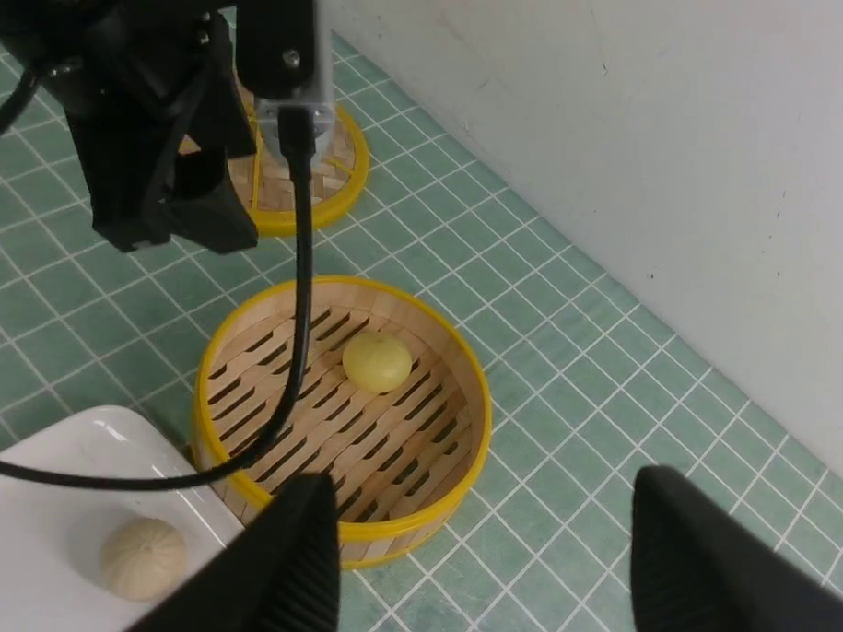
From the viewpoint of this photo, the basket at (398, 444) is 65.6 cm away.
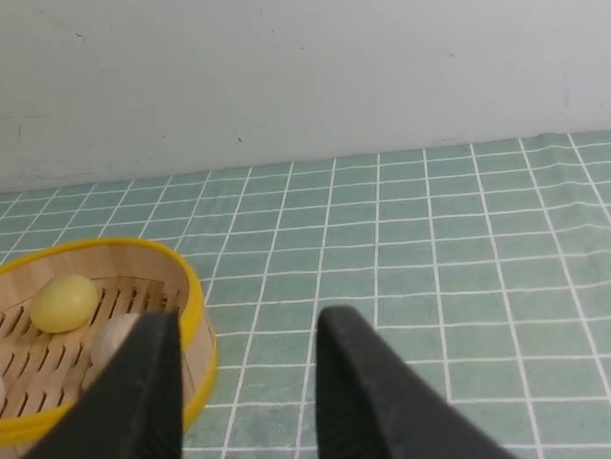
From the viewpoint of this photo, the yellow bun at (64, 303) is 61.2 cm away.
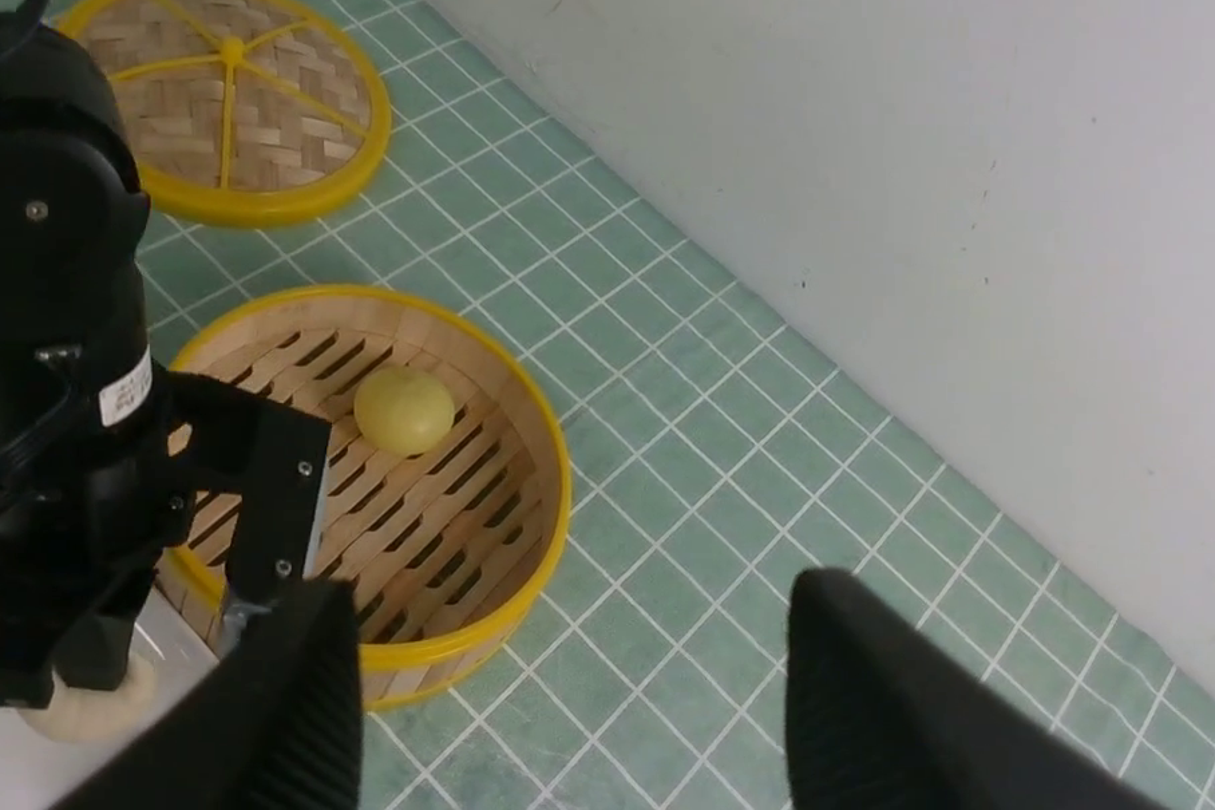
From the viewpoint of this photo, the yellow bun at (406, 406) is 65.5 cm away.
